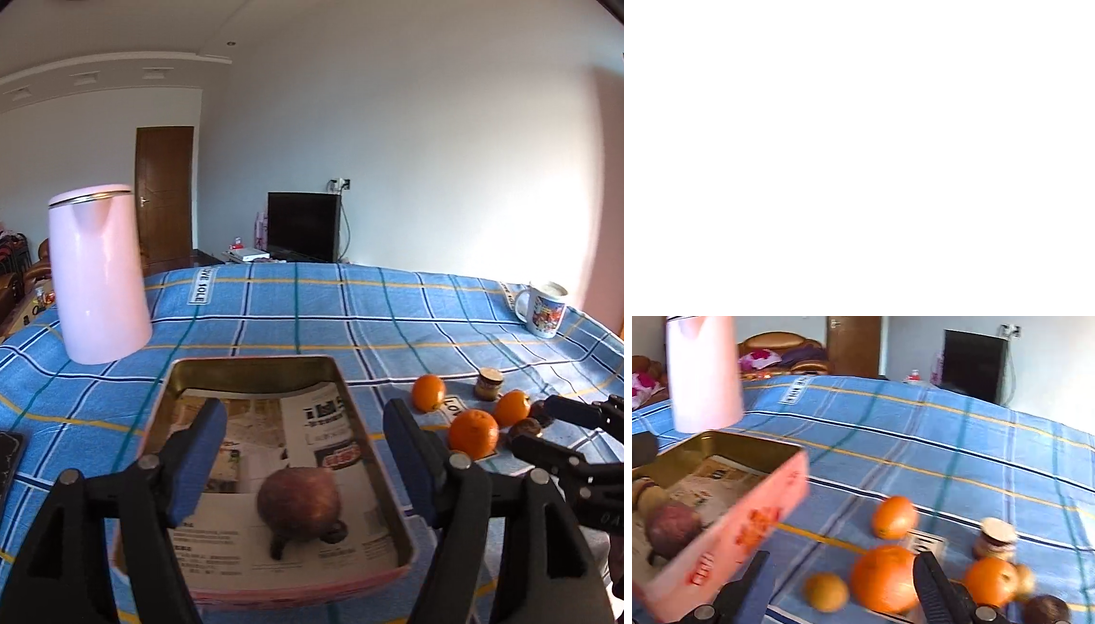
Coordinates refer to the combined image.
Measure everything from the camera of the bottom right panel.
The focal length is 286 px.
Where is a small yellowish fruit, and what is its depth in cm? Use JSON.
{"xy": [826, 592], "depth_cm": 16.3}
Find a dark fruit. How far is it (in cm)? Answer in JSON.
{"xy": [1045, 611], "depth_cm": 13.7}
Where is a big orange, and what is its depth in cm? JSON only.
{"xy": [884, 579], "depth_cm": 16.0}
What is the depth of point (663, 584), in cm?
13.3
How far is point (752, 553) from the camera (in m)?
0.213
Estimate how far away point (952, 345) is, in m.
1.798
